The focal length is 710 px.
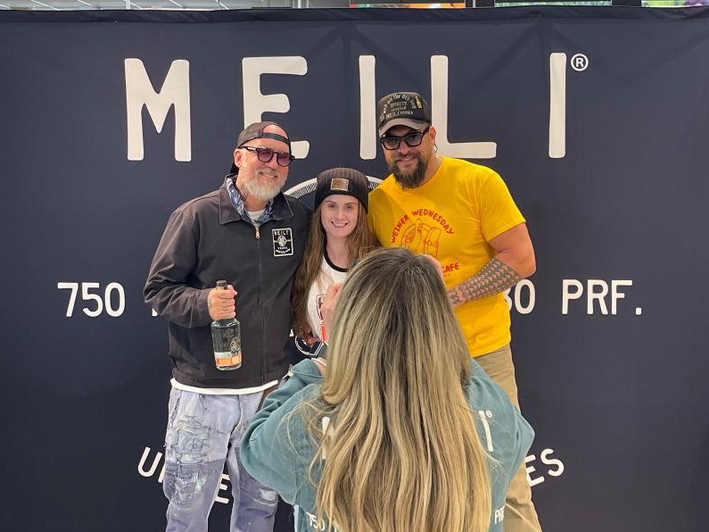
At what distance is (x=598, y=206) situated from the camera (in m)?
3.07

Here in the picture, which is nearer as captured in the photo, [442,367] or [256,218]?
[442,367]

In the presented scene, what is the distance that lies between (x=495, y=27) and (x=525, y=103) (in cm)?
35

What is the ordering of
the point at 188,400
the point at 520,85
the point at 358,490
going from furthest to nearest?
the point at 520,85, the point at 188,400, the point at 358,490

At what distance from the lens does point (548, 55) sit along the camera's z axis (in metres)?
3.01

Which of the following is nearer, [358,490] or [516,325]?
[358,490]

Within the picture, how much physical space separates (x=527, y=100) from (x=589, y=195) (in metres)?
0.49

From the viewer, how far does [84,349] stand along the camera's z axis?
10.2ft

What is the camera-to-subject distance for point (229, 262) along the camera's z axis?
2540mm

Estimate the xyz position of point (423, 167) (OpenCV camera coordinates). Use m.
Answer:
(0.25, -0.35, 2.55)

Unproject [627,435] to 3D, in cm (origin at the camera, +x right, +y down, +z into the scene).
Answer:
(119, 74, 313)

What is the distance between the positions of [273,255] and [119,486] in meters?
1.36

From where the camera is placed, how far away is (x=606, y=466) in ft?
10.3

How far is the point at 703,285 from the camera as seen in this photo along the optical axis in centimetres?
308

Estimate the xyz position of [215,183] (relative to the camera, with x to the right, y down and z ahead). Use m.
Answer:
(-0.60, -0.36, 3.07)

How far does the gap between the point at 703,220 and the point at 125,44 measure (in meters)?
2.58

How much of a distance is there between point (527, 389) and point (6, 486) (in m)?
2.32

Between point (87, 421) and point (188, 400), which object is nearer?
point (188, 400)

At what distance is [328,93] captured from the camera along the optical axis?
9.96 feet

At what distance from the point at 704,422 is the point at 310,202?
76.7 inches

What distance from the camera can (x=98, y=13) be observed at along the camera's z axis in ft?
9.75

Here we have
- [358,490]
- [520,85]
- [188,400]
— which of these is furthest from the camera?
[520,85]

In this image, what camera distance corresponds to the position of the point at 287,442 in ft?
4.50
